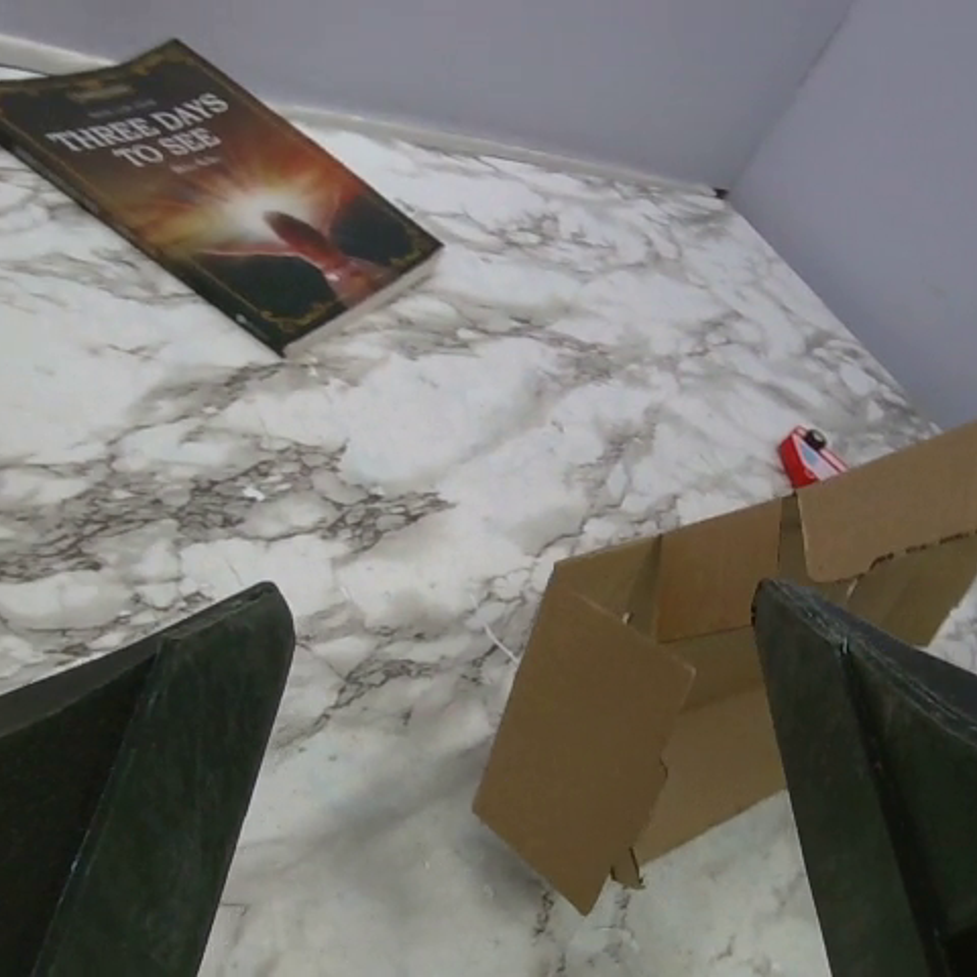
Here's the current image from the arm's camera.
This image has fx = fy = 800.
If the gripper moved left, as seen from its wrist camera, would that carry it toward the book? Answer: Yes
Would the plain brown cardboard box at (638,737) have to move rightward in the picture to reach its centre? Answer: No
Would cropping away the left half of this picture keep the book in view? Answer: No
